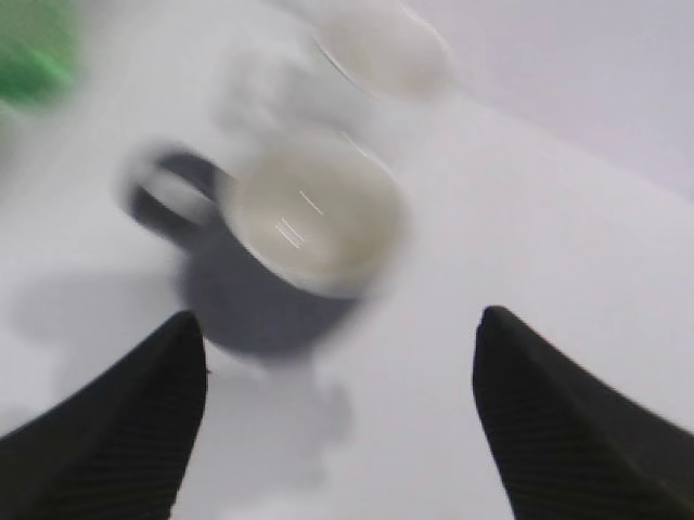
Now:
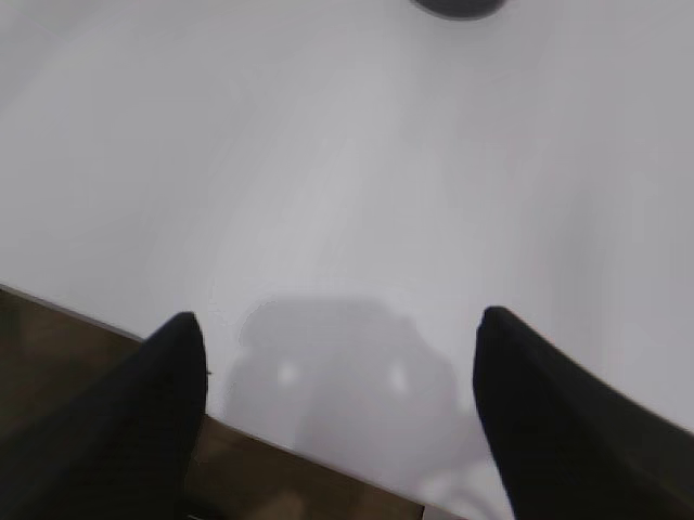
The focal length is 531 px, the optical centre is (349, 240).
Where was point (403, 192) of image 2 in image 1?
out of view
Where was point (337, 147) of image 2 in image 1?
out of view
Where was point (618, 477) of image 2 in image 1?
on the gripper
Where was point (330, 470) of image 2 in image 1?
out of view
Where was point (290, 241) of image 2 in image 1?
out of view
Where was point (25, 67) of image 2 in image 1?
out of view
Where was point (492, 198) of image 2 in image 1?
out of view
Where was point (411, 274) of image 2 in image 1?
out of view
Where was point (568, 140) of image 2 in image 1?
out of view
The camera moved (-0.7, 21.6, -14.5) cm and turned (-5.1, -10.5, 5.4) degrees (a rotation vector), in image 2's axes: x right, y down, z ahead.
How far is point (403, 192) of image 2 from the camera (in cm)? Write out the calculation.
In image 1: out of view, so can't triangulate
Estimated depth ≈ 32.0 cm
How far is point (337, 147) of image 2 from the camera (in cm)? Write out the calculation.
In image 1: out of view, so can't triangulate
Estimated depth ≈ 33.2 cm
